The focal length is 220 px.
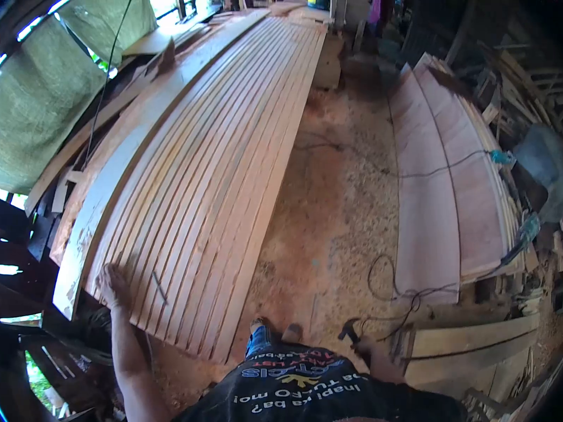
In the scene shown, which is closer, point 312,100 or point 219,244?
point 219,244

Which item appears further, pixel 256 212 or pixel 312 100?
pixel 312 100

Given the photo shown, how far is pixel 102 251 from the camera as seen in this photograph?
19.02 inches

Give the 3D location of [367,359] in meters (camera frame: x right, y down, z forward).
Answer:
(0.276, 0.453, 0.515)

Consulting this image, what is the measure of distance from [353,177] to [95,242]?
1608mm

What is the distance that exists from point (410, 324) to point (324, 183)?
47.72 inches

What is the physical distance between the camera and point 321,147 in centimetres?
178.6

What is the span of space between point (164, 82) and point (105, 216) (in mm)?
689

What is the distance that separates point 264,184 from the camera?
60.1 centimetres

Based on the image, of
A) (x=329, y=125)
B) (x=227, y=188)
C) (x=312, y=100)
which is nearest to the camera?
(x=227, y=188)

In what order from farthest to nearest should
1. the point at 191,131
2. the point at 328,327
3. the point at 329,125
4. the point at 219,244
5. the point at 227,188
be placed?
the point at 329,125
the point at 328,327
the point at 191,131
the point at 227,188
the point at 219,244

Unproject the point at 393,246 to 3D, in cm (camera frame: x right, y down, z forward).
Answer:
(78.6, 23.9, 134.6)

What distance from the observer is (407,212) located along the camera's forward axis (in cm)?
136.2

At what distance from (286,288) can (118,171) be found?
45.33 inches

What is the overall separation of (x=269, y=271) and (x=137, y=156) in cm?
105.0

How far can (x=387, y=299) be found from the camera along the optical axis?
1.188 meters

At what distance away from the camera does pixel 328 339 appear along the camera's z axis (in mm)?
1089

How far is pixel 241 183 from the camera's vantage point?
598mm

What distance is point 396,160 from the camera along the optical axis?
164.8cm

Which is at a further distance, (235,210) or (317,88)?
(317,88)

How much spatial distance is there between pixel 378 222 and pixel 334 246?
1.233ft

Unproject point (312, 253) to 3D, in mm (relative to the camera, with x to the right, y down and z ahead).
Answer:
(204, 280, 1405)

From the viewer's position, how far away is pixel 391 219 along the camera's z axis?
56.13 inches
